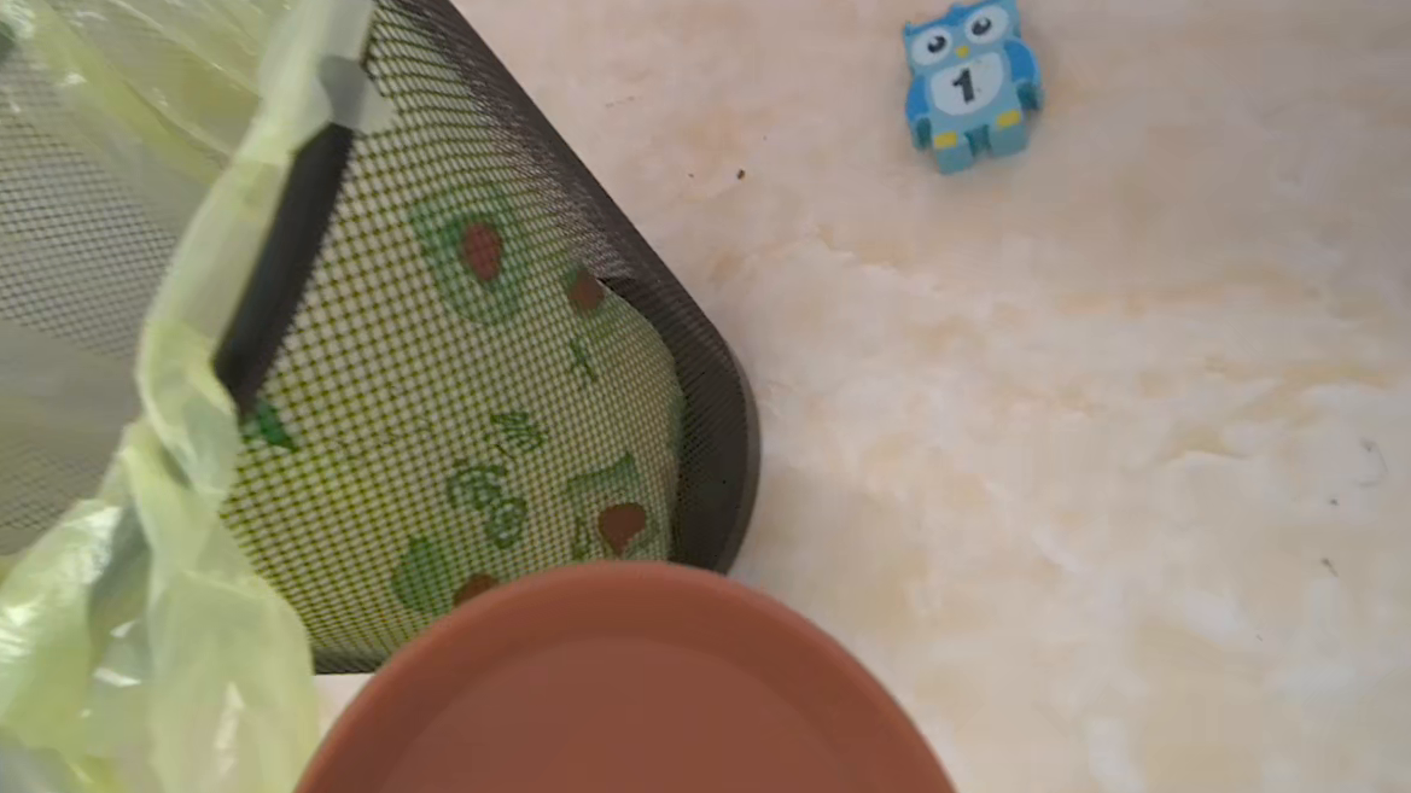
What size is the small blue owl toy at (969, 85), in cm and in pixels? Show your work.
Actual size ≈ 6.7 cm
Edges: (947, 11), (990, 153)
Size in the image = √((990 - 947)² + (153 - 11)²) = 148 px
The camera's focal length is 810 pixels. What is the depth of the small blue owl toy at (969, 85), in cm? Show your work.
Depth = focal length × actual size / size in the image = 810 × 6.7 / 148 = 36.7 cm
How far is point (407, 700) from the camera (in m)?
0.087
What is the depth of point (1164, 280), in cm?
30.9
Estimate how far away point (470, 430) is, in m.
0.213
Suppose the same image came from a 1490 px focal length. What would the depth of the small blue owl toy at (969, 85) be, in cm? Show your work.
Depth = focal length × actual size / size in the image = 1490 × 6.7 / 148 = 67.5 cm
